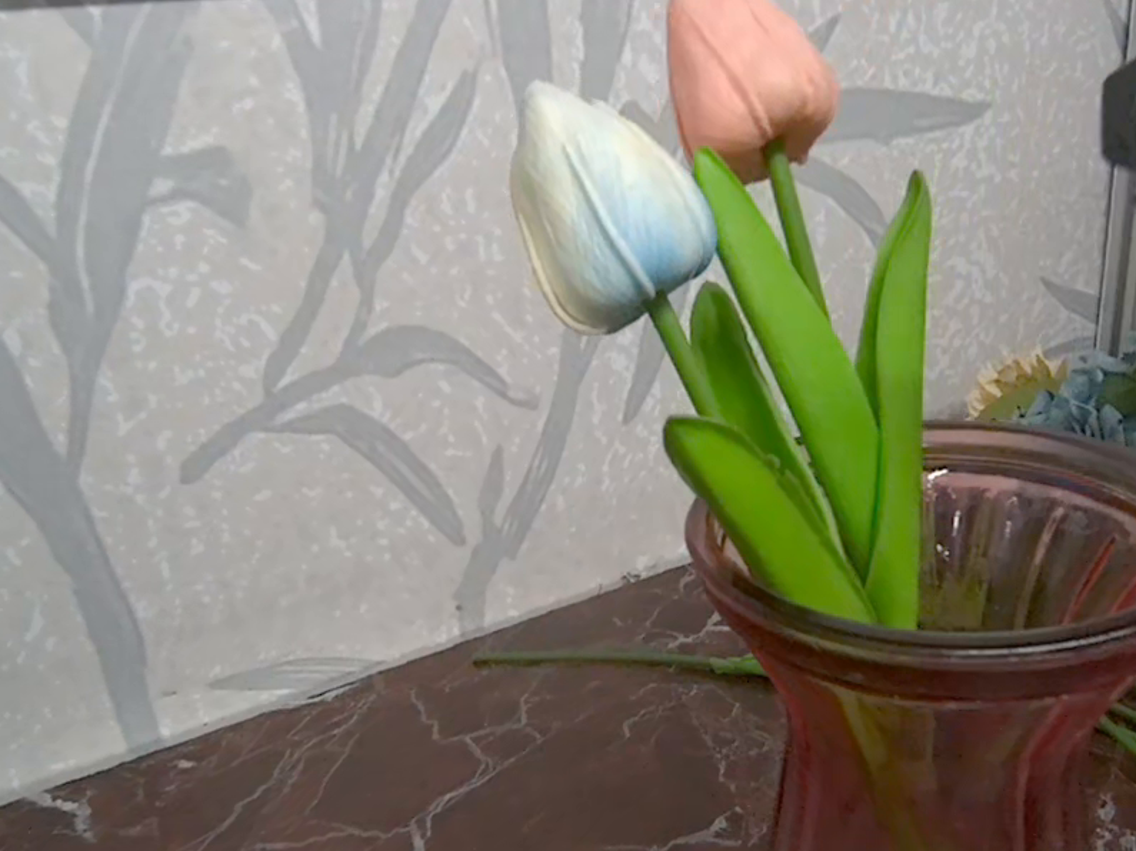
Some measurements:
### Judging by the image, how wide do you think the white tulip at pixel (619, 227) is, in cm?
about 3.0 cm

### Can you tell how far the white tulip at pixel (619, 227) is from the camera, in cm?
about 17.2 cm

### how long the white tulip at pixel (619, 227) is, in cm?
about 4.2 cm

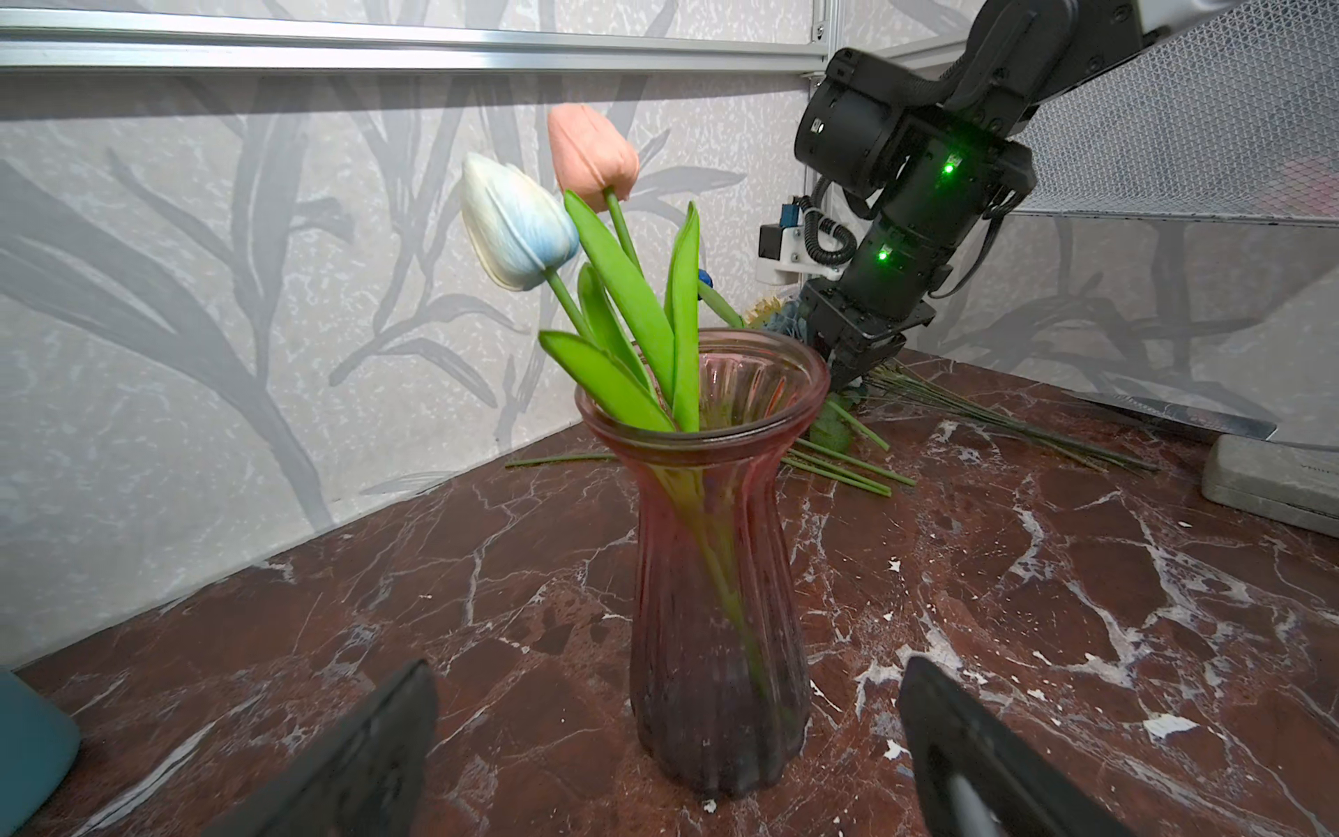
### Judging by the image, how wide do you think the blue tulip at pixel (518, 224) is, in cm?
about 3.1 cm

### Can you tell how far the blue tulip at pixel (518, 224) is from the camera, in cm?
about 15.7 cm

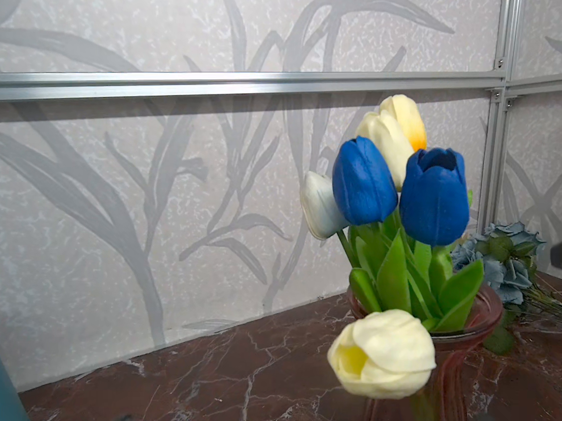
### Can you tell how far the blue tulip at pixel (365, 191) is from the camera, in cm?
about 16.7 cm

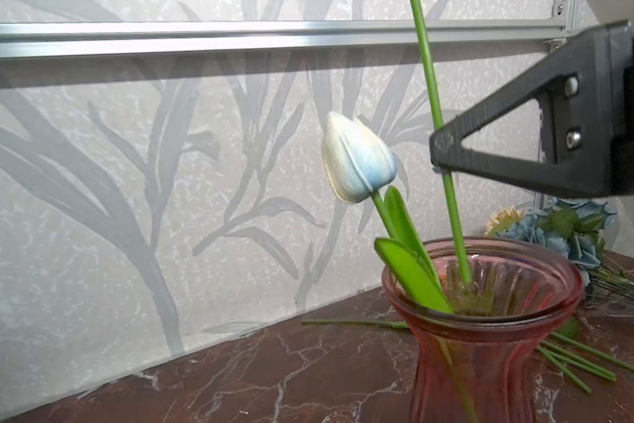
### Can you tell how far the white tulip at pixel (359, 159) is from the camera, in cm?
about 17.6 cm

